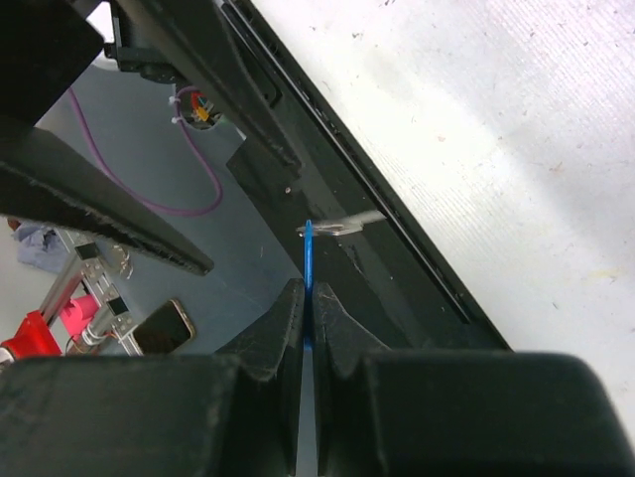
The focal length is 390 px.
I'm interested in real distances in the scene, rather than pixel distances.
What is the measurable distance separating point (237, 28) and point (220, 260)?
29.9 cm

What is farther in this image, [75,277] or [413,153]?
[75,277]

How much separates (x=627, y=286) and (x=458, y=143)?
183mm

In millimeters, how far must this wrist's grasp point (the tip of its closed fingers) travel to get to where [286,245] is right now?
342

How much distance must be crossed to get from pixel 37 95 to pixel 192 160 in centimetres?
42.8

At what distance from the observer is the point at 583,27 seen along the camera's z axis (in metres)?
0.30

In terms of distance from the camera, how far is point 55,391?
0.103 ft

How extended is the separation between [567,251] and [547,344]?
89 mm

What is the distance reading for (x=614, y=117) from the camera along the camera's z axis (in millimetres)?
299

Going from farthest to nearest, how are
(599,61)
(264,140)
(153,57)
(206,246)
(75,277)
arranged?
1. (75,277)
2. (206,246)
3. (153,57)
4. (599,61)
5. (264,140)

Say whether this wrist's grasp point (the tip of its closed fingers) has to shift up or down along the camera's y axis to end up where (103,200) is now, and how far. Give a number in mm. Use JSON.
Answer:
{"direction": "up", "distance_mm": 29}

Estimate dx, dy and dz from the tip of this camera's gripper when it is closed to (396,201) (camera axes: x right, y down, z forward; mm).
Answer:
(87, -56, 255)

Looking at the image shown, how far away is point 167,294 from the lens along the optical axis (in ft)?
2.07

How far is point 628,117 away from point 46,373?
38.5 centimetres

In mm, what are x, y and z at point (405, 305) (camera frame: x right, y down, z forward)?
(98, 74, 424)

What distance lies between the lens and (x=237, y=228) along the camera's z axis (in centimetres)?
52.6

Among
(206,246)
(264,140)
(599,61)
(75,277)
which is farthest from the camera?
(75,277)

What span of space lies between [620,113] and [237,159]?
390mm

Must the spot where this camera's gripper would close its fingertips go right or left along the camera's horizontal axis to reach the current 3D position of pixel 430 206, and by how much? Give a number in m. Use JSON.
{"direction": "right", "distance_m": 0.117}

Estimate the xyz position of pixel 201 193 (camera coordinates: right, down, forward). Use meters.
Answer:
(-0.159, -0.061, 0.546)

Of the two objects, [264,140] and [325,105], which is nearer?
[264,140]

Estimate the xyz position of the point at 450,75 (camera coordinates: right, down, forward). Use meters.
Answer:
(0.123, -0.147, 0.352)

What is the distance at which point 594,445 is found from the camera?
1.16 inches

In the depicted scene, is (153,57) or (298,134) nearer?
(153,57)

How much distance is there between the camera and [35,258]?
219.2cm

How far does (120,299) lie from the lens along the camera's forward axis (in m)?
0.71

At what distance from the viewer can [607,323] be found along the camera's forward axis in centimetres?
33.0
